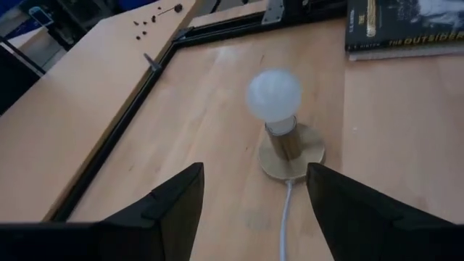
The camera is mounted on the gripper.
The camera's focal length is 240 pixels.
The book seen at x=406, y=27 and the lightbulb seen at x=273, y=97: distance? 0.322 metres
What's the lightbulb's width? 0.057 metres
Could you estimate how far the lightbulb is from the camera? 0.241 metres
